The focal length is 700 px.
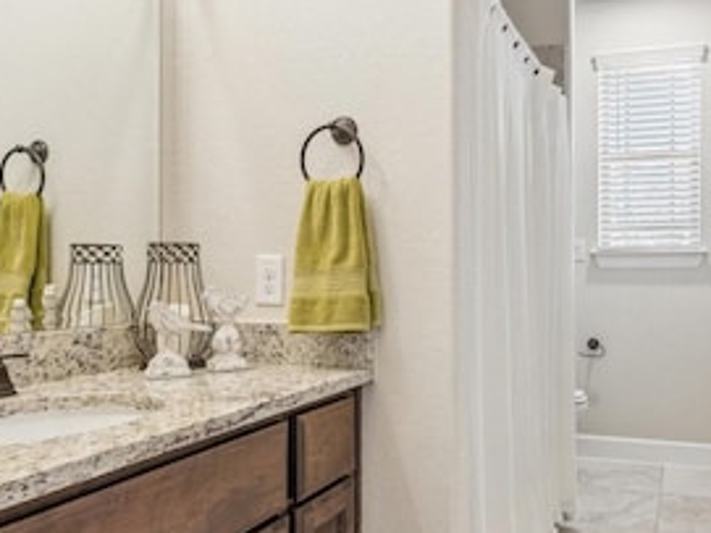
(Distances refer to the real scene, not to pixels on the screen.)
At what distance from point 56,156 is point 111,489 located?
888mm

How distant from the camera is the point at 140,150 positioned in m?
1.81

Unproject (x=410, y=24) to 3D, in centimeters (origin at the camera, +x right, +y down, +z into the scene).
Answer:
(14, -54, 158)

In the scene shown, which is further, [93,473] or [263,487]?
[263,487]

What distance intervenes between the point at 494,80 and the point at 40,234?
1.28 m

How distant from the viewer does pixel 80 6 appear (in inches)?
67.3

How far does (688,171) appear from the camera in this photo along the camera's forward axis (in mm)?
3674

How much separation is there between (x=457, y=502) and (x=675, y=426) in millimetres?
2592

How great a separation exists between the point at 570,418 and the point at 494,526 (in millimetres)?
933

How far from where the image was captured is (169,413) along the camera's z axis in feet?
3.98

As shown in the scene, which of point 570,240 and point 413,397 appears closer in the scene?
point 413,397

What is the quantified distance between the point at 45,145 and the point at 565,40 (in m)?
2.20

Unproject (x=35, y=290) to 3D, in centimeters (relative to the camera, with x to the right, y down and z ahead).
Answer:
(-65, 5, 159)

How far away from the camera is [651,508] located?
9.95ft

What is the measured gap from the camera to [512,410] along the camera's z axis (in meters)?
2.27

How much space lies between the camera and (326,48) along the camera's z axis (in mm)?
1679

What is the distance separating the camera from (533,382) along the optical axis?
251 cm

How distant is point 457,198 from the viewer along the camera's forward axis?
1.58 metres

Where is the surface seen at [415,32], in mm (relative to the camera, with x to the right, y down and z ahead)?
(148, -519, 1577)

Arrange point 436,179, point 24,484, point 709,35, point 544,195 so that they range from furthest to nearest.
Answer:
point 709,35
point 544,195
point 436,179
point 24,484

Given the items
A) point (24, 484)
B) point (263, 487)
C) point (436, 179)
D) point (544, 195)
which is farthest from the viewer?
point (544, 195)

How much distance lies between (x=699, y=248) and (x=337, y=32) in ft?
9.03

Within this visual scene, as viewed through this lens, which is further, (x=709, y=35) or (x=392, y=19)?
(x=709, y=35)
